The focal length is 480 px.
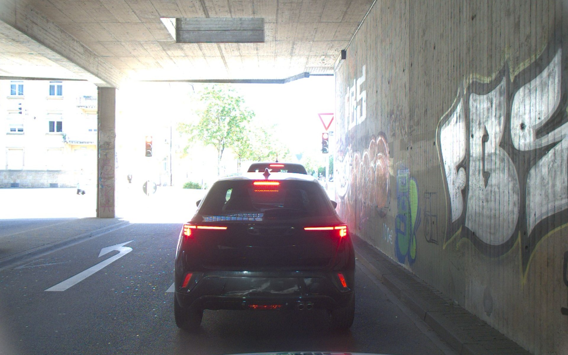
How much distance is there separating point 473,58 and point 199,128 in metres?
53.6

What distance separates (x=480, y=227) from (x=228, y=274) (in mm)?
2673

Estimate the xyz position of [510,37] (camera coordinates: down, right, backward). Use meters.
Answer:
(-1.22, 2.07, -4.45)

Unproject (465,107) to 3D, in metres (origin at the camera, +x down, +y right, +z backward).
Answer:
(-0.73, 2.02, -5.46)

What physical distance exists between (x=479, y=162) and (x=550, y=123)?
49.8 inches

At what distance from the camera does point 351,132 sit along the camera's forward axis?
501 inches

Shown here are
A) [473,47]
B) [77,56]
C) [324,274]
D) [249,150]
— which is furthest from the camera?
[249,150]

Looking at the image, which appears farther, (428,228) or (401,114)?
(401,114)

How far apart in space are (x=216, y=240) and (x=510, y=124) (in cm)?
289

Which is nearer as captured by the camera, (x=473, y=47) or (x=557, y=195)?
(x=557, y=195)

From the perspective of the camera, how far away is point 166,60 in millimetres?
14328

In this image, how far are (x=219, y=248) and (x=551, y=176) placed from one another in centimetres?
281

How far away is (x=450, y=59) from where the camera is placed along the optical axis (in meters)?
5.89

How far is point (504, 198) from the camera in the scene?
4539 mm

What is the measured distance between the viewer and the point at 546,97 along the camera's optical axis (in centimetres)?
384

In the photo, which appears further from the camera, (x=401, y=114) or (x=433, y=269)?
(x=401, y=114)

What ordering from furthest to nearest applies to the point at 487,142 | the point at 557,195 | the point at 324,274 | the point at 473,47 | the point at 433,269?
the point at 433,269 → the point at 473,47 → the point at 487,142 → the point at 324,274 → the point at 557,195

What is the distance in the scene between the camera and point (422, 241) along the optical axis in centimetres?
691

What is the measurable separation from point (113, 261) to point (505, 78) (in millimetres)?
6807

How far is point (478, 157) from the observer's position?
16.8ft

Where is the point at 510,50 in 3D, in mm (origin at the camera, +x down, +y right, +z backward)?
(-1093, 2055, -4421)

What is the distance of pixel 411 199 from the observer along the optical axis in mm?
7408

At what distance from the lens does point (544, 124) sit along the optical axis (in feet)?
12.7
